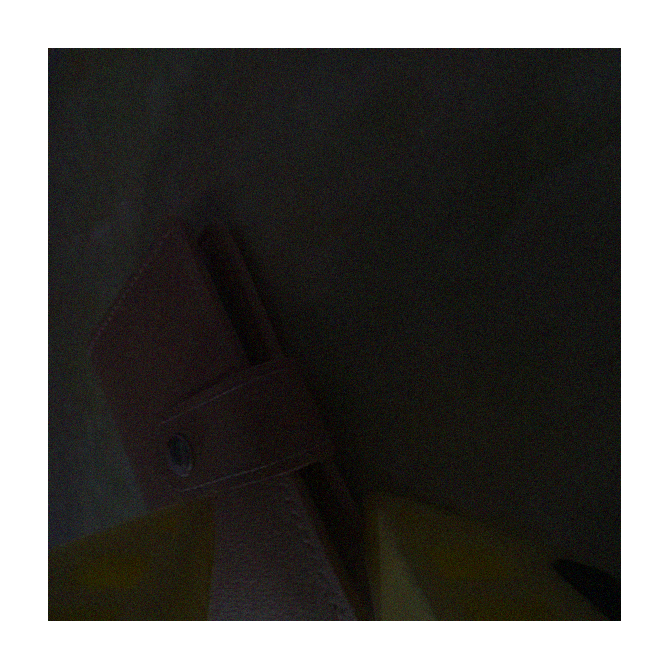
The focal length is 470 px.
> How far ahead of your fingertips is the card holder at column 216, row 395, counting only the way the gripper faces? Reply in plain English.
The forward offset of the card holder at column 216, row 395 from the gripper's fingertips along the gripper's pointing direction is 13 millimeters.
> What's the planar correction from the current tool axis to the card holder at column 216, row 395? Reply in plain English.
Relative to where the gripper currently aims, the card holder at column 216, row 395 lies 15 millimeters left and 20 millimeters up.
